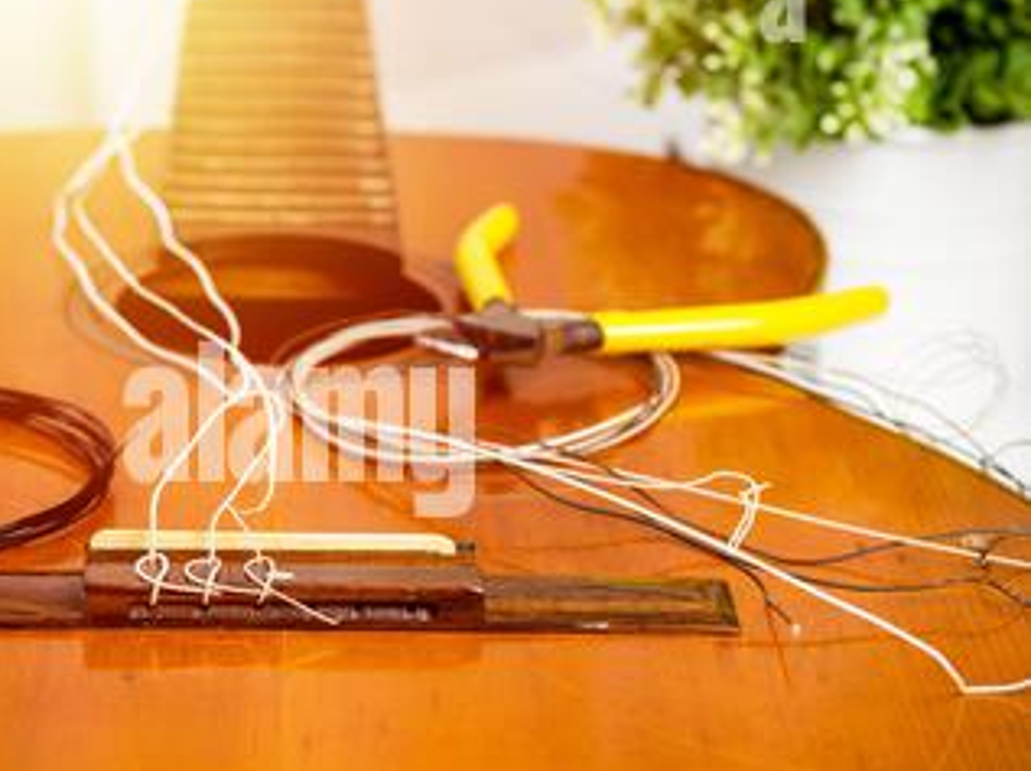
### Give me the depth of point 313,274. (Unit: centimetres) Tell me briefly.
Looks like 73.9 centimeters.

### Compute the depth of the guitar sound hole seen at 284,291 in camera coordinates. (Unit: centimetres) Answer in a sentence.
I'd estimate 72.7 centimeters.

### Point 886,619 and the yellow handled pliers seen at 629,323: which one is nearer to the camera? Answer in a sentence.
I'd say point 886,619.

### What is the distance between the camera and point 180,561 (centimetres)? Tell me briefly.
56.6 centimeters from the camera.

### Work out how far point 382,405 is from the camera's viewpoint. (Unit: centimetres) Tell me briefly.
Maybe 64.4 centimeters.

